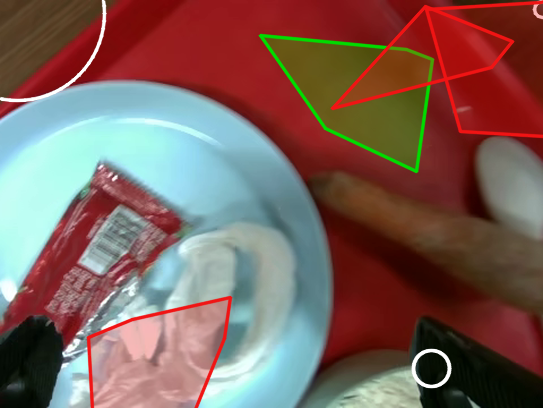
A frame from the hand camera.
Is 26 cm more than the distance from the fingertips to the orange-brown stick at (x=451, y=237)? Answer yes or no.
yes
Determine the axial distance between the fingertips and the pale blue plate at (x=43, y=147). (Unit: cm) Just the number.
10.1
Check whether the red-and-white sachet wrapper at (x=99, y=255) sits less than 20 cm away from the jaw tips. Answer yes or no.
yes
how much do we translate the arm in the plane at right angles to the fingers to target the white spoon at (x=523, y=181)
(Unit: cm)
14.4 to the right / 0.3 up
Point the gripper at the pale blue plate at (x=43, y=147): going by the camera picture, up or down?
up
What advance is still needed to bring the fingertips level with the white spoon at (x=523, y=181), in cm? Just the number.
9.8
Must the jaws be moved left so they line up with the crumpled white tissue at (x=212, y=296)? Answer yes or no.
yes
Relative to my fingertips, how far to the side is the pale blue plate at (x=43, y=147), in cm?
9.3 to the left
